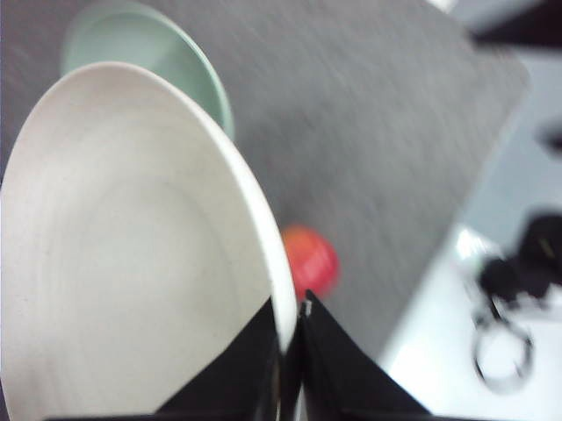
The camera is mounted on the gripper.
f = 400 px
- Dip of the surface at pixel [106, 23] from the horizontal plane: 88°
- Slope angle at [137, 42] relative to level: 78°
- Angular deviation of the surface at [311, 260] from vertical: 84°
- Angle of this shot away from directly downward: 25°
